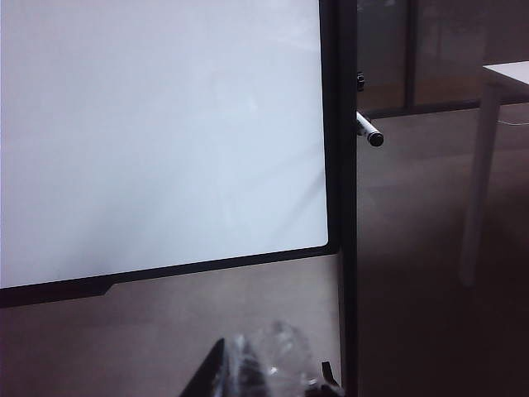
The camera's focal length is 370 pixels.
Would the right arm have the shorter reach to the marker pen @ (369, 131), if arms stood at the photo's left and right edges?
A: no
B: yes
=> B: yes
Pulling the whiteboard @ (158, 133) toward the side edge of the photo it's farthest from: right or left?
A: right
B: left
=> A: right
